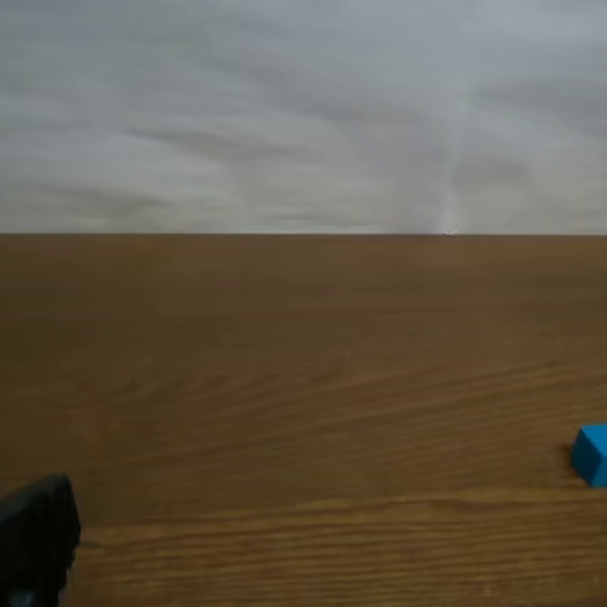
How far do I shift left or right to line up with the blue cube?
5.9 inches to the right.
How far in front of the end effector tip, along its axis, is the blue cube?
7.8 inches.
